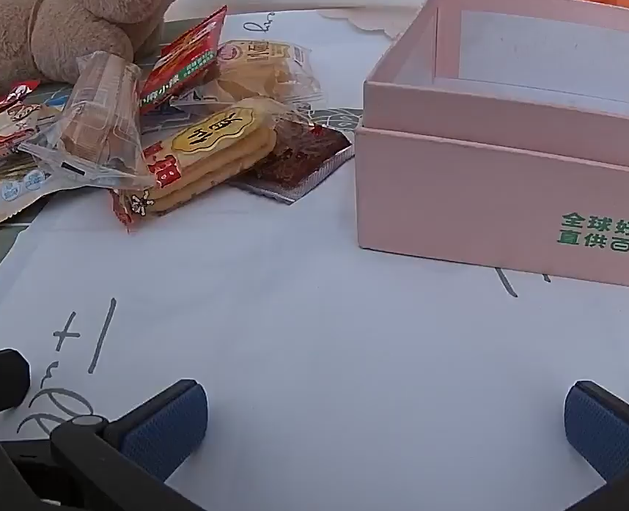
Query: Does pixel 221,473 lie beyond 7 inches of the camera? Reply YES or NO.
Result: NO.
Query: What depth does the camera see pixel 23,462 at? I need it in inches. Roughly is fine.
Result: 3 inches.
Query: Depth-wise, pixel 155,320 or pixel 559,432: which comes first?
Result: Pixel 559,432.
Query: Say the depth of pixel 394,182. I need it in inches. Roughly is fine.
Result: 8 inches.
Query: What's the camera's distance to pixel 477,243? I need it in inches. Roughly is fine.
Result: 8 inches.
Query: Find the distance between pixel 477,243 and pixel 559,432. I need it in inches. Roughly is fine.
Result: 3 inches.
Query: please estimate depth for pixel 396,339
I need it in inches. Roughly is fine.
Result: 7 inches.
